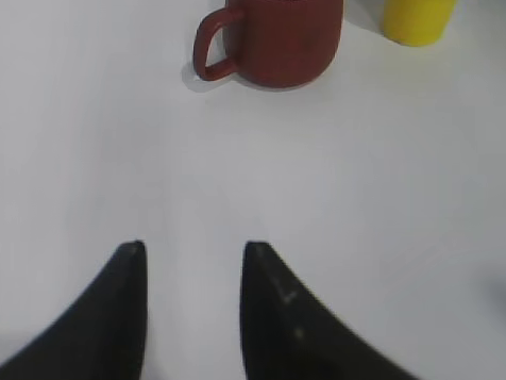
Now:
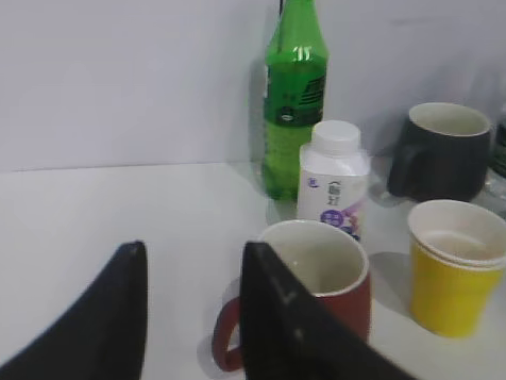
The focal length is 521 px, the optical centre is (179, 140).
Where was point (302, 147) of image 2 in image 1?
out of view
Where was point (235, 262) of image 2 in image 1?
[216, 1]
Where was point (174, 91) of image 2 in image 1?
out of view
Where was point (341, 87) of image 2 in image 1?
out of view
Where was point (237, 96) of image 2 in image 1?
out of view
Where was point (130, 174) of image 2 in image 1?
out of view
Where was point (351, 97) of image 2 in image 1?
out of view
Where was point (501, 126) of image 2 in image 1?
out of view
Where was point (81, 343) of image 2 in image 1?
on the gripper
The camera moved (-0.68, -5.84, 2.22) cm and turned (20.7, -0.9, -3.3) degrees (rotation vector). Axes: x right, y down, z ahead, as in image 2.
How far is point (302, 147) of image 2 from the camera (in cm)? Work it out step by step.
Same point in image 1: out of view, so can't triangulate
Depth: about 47.5 cm
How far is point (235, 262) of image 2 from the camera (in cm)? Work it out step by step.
Same point in image 1: (216, 1)
Lens distortion: small
Corrected for the turn = (216, 1) rotated by (-20.7, 0.9, 3.3) degrees = (226, 195)
Disparity in y = 195 - 262 = -67 px
Pixels from centre = 195 - 140 = 55 px
Depth = (focal length * move down - pixels from centre * move ahead) / disparity = (521 * (-5.84) - 55 * 2.22) / (-67) = (-3042.64 - 122.1) / (-67) = -3164.74 / (-67) = 47.2 cm
